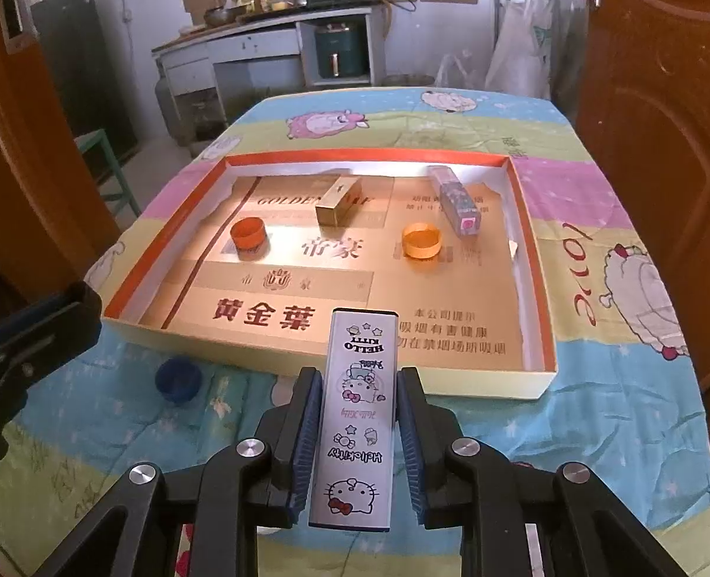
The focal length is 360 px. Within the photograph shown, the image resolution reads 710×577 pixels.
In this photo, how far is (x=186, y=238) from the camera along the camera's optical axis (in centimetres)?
31.3

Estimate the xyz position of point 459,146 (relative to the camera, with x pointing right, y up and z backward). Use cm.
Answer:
(12.1, 16.5, -38.9)

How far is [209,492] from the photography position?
63 millimetres

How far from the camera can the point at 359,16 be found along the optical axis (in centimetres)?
130.8

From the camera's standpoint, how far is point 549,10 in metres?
0.913

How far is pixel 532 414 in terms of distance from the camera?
0.577ft

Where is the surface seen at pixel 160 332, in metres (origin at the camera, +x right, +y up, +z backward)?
(-0.124, -0.028, -0.207)

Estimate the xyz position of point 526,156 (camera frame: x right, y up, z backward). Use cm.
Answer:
(19.8, 15.3, -36.9)

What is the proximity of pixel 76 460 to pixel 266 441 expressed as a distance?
209 millimetres

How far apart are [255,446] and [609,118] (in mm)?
967

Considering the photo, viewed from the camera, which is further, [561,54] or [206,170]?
[561,54]

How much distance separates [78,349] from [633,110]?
3.009 feet

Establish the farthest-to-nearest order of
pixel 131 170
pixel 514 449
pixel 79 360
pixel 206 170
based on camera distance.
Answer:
pixel 131 170
pixel 206 170
pixel 79 360
pixel 514 449

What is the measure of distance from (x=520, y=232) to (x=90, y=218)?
16.24 inches

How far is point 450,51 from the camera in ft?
5.331

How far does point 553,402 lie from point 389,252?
15.9cm

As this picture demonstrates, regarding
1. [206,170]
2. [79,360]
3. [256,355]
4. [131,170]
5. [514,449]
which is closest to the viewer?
[514,449]

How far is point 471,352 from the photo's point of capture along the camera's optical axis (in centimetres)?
21.0

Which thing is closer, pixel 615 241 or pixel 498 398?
pixel 498 398

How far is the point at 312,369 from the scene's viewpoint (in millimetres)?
117

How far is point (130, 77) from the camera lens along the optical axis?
2.033 metres

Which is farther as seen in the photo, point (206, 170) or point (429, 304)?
point (206, 170)

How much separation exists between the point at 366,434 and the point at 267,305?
0.161 m
